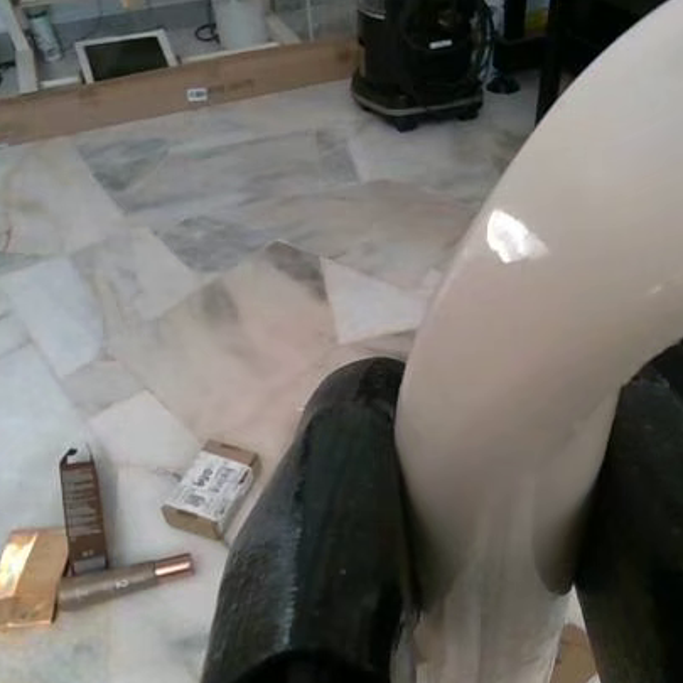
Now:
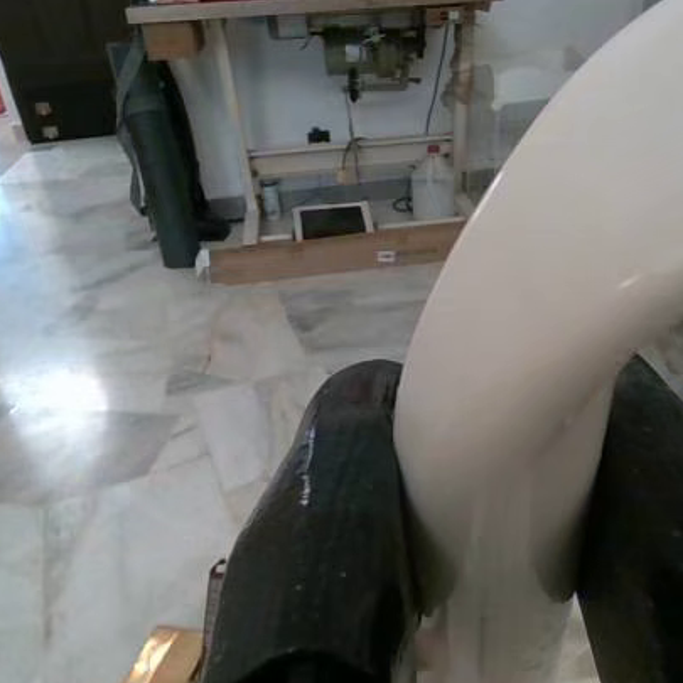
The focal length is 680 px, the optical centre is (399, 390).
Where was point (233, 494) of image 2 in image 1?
[70, 379]
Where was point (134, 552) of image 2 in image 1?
out of view
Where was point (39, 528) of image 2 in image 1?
out of view
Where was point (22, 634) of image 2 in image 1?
out of view
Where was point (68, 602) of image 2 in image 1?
out of view
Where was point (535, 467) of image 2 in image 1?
on the gripper
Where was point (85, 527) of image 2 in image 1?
out of view
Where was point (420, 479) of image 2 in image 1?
on the gripper
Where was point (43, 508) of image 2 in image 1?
out of view
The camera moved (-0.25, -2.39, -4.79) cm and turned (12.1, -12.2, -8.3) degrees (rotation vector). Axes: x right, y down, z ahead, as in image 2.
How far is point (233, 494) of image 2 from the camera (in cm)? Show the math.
Same point in image 1: (70, 379)
Lens distortion: small
Without the rotation = (70, 379) rotated by (-12.1, 12.2, 8.3) degrees = (226, 485)
Disparity in y = 485 - 494 = -9 px, too small to triangulate
Estimated depth ~ 125.0 cm
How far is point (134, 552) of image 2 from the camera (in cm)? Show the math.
Same point in image 1: out of view, so can't triangulate
Estimated depth ~ 114.5 cm
